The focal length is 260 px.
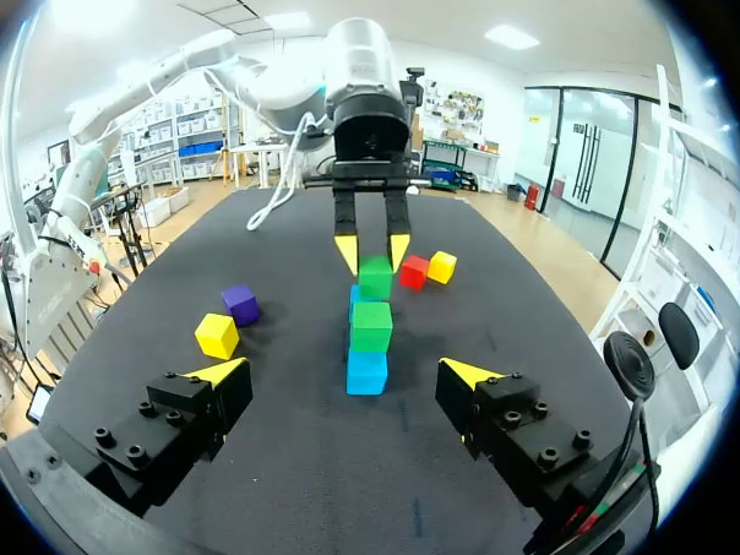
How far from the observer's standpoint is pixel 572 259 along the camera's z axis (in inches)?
90.19

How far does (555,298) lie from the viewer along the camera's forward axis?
1.120ft

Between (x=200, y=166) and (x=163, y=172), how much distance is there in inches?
31.31

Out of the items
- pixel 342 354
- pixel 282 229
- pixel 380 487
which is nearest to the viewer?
pixel 380 487

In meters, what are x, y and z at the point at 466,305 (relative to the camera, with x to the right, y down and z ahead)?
(0.123, 0.036, 0.314)

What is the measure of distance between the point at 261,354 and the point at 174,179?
4.342 m

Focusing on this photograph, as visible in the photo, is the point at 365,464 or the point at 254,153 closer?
the point at 365,464

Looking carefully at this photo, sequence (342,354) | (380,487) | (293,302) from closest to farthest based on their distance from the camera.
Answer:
1. (380,487)
2. (342,354)
3. (293,302)

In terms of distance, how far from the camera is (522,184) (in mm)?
4066

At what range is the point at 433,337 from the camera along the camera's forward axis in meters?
0.265

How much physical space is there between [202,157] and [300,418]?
188.90 inches

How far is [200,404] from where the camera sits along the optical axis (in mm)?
54

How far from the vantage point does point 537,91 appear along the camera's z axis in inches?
115.87

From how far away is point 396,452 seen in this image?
0.160 m

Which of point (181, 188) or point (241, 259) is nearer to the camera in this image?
point (241, 259)

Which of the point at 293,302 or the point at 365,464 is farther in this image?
the point at 293,302

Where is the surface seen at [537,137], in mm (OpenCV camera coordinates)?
(3002, -2411, 3366)

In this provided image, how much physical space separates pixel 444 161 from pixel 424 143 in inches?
19.72

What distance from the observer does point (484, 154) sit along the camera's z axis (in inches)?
150.39

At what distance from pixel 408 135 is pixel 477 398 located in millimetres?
212

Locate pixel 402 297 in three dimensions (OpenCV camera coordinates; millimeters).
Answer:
(40, 24, 319)

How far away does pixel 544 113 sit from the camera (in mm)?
2979

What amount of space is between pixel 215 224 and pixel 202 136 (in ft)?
14.680
